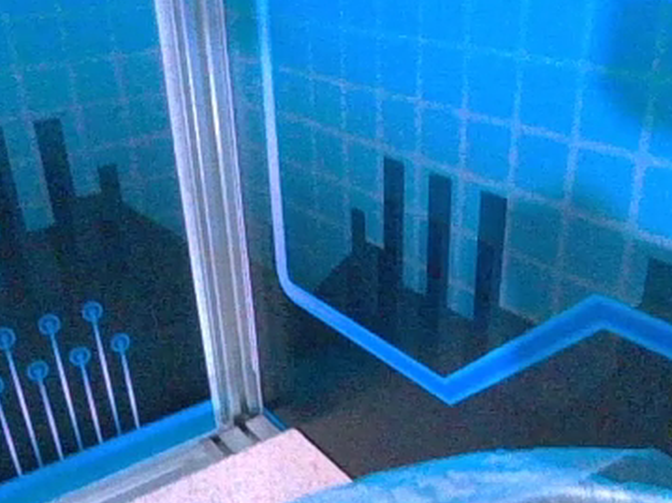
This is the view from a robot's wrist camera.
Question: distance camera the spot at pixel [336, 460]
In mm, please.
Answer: ~644 mm

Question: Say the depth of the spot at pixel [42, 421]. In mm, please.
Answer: ~655 mm

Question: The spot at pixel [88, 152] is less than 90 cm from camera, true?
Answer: yes

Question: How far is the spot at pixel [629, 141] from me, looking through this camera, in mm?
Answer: ~324 mm

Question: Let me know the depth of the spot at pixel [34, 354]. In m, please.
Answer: ~0.632 m

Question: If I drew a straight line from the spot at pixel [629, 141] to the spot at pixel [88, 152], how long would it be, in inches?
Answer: ~17.1 in

